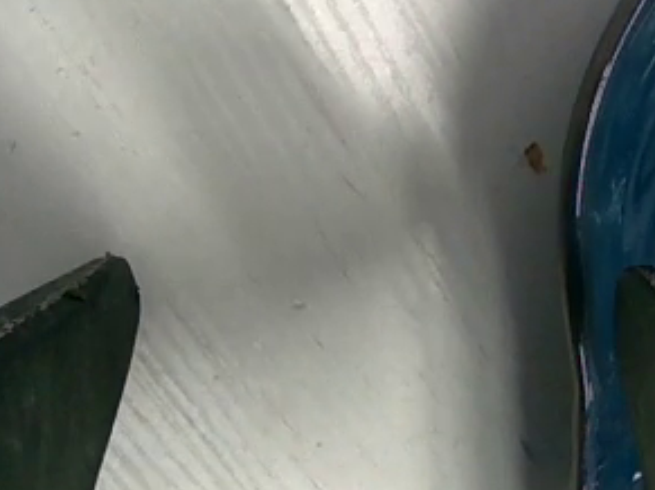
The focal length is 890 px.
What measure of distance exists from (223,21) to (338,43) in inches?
0.81

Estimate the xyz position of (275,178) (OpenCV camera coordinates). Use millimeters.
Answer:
(-9, -12, 159)

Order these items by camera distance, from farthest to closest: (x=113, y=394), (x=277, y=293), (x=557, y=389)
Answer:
(x=557, y=389), (x=277, y=293), (x=113, y=394)

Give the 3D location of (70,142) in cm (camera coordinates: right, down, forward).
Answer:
(-4.2, -1.7, 14.7)

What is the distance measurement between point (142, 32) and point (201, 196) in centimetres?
3.0

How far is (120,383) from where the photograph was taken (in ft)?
0.486

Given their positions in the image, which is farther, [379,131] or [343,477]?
[343,477]

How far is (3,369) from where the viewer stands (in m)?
0.107

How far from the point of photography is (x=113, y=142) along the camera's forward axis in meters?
0.149

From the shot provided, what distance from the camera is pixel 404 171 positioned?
166 millimetres

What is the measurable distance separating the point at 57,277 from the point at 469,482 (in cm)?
10.2

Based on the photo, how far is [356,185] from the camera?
164 mm

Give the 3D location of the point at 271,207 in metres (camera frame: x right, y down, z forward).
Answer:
(-0.010, -0.007, 0.161)

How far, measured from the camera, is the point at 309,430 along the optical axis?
0.177m

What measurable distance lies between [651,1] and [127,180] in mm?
92

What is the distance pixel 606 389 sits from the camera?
16.3 cm

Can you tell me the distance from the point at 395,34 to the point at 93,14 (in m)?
0.052

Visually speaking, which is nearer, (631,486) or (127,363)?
(127,363)

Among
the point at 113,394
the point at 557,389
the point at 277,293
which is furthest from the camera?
the point at 557,389

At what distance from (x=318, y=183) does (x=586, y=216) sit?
1.89 inches

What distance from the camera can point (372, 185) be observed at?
165 millimetres

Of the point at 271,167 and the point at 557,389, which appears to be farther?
the point at 557,389

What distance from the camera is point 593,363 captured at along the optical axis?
0.157 metres
